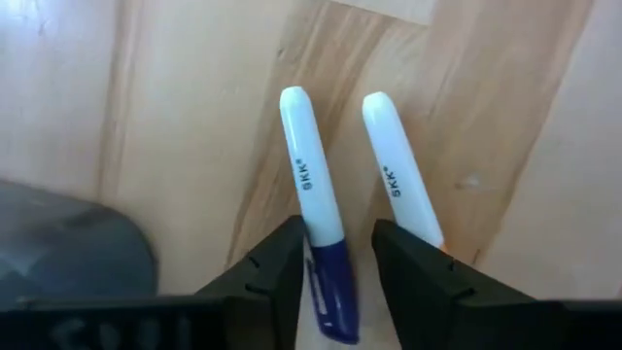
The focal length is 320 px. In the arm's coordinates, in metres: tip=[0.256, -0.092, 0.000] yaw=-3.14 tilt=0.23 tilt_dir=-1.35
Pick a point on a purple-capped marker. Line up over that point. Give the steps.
Purple-capped marker: pixel (313, 198)
Where the gripper would land: (342, 232)
Error right in the image ≈ -0.010 m
Error up in the image ≈ 0.014 m
Image right, in the arm's axes = (cos(yaw), sin(yaw)) = (cos(-3.14), sin(-3.14)) = (-1.000, -0.002)
Image up, in the arm's axes = (-sin(yaw), cos(yaw)) = (0.002, -1.000)
Move = error right · image right + error up · image up = -0.010 · (-1.000, -0.002) + 0.014 · (0.002, -1.000) = (0.010, -0.014) m
New position = tip + move = (0.256, -0.092) + (0.010, -0.014) = (0.266, -0.106) m
Length of the move = √(0.010² + (-0.014)²) = 0.017 m
Lined up before the move (within 0.02 m)? 0.017 < 0.02, so yes
